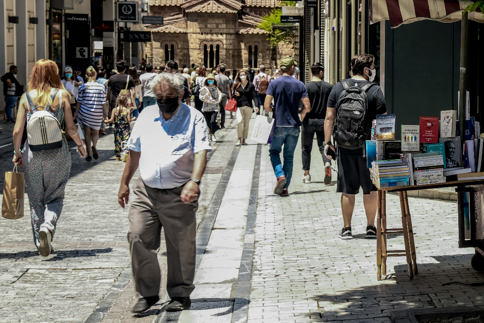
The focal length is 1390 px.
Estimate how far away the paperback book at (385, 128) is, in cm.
1084.4
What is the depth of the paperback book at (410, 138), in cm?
1055.5
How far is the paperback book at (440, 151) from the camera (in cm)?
1051.6
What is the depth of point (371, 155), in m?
11.023
